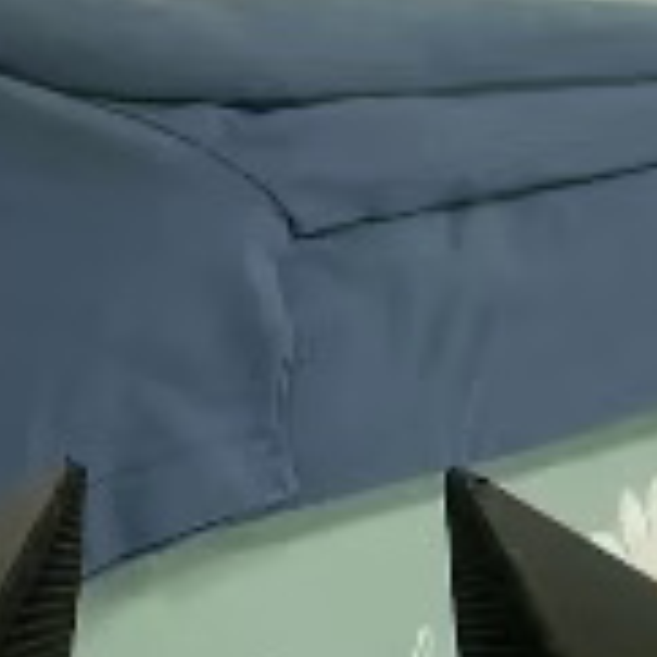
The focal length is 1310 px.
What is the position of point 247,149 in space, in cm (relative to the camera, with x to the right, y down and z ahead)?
(-2.5, -5.6, 40.6)

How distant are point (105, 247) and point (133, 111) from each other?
43 millimetres

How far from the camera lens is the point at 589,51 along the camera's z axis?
50.6cm

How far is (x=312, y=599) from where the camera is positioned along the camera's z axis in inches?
16.11

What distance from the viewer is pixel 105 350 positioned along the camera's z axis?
0.371 meters

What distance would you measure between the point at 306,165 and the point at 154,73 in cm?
5.9

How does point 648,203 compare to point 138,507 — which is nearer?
point 138,507

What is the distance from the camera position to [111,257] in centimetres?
37.3

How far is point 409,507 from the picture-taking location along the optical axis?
43.7cm

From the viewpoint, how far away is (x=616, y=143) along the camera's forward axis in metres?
0.511

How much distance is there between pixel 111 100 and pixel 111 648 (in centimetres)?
15.8

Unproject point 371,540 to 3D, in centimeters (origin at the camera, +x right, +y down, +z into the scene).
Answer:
(1.4, 6.9, 42.6)

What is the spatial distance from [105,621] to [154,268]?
0.335 ft

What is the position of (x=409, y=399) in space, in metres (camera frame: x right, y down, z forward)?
(0.027, 0.024, 0.441)

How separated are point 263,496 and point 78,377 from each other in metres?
0.072

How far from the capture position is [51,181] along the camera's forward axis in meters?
0.363

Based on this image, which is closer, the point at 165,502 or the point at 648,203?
the point at 165,502

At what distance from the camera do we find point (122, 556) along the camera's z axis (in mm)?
370

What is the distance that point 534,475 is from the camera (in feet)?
1.557

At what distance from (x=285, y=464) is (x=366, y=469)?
3.3 centimetres
